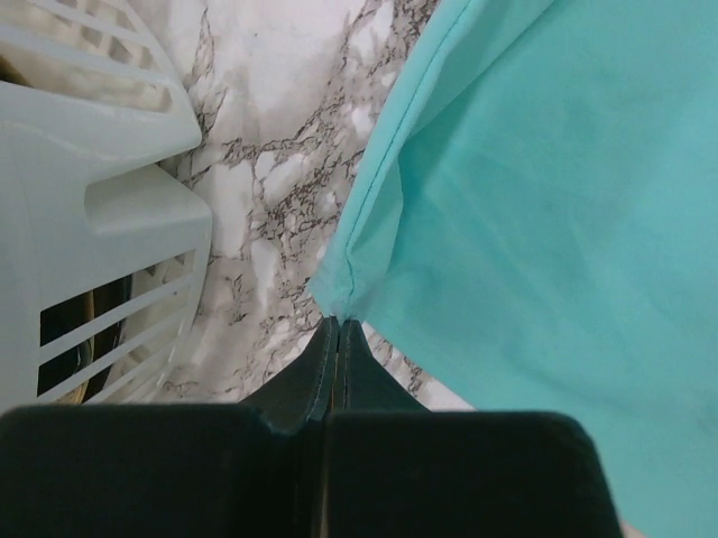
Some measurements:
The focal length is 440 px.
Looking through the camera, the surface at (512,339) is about 22.8 cm away.
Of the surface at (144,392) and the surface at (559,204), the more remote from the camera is the surface at (144,392).
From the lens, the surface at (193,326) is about 29.0 cm away.
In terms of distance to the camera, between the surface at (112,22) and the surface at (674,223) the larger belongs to the surface at (112,22).
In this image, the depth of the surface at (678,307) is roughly 20.4 cm.
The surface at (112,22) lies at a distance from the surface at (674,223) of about 29.9 cm.
